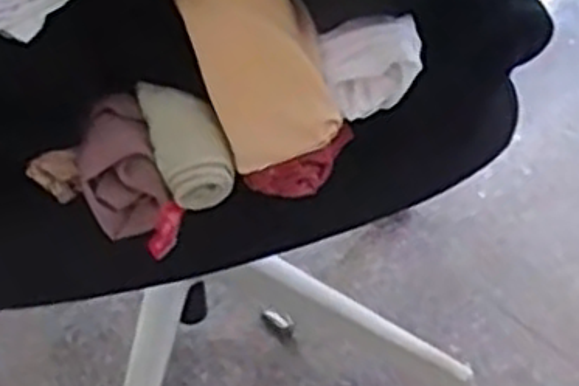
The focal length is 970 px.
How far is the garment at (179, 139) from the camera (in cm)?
71.4
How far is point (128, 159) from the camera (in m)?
0.697
